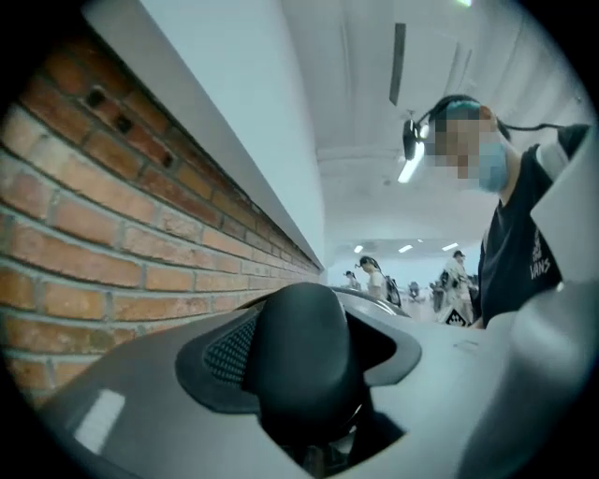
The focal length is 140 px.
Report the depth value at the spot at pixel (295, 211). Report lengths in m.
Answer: 0.65 m
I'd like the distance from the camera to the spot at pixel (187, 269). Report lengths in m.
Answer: 0.27 m
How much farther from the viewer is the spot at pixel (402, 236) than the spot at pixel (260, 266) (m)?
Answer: 1.99 m
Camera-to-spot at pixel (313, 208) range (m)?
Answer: 1.23 m
